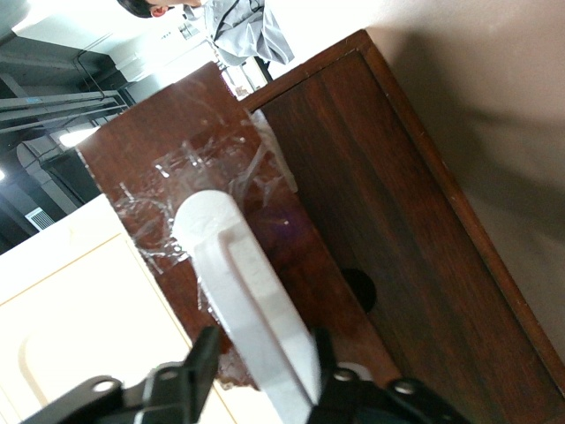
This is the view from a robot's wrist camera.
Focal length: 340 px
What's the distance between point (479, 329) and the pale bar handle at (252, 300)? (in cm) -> About 22.4 cm apart.
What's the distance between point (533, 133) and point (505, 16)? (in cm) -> About 5.7 cm apart.
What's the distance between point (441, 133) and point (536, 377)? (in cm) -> About 21.0 cm apart.
